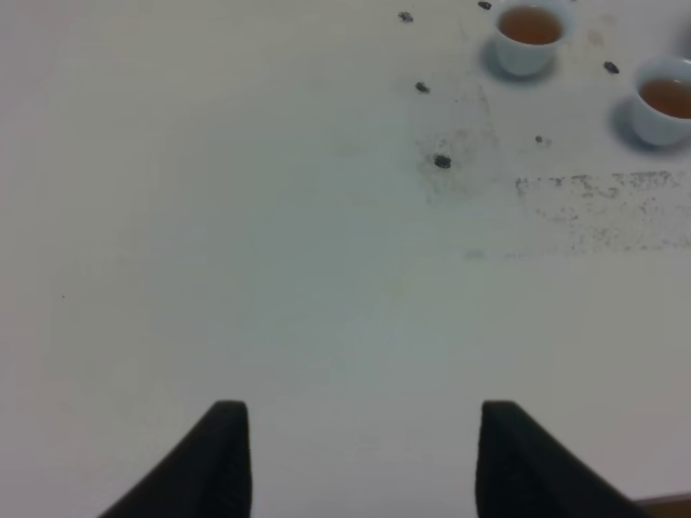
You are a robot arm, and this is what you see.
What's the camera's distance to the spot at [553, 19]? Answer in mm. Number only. 464
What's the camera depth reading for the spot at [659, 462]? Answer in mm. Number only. 331
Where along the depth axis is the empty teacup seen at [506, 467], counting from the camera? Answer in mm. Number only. can't see any empty teacup
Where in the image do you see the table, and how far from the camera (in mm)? [217, 216], 401 mm
